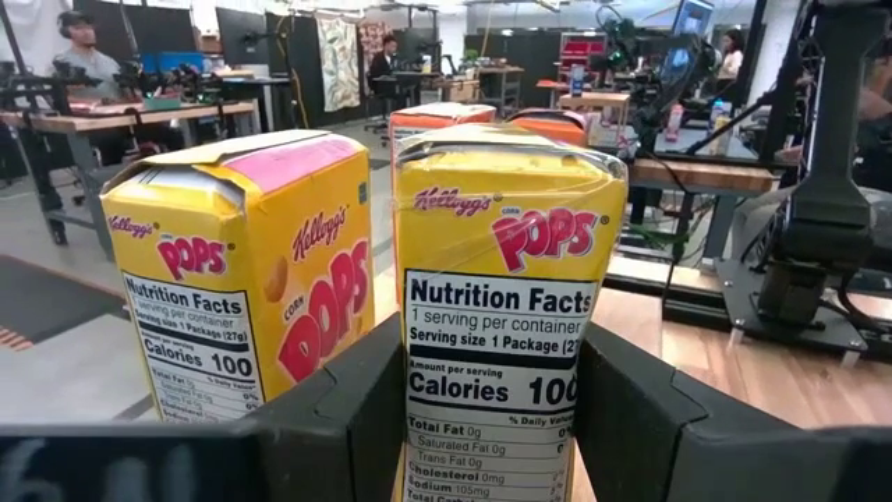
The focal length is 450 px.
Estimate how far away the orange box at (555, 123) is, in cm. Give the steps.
Real span ≈ 3.9 cm
Edges: (514, 114), (586, 131)
Span in pixels = √((586 − 514)² + (131 − 114)²) = 74 px
Distance from the camera = focal length × real span ÷ span in pixels = 450 × 3.9 ÷ 74 = 23.7 cm
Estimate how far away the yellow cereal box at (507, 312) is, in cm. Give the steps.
Real span ≈ 3.4 cm
Edges: (402, 311), (590, 313)
Span in pixels = √((590 − 402)² + (313 − 311)²) = 188 px
Distance from the camera = focal length × real span ÷ span in pixels = 450 × 3.4 ÷ 188 = 8.1 cm
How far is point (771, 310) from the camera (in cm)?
52.5
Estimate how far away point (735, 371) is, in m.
0.472
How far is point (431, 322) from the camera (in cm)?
8.1
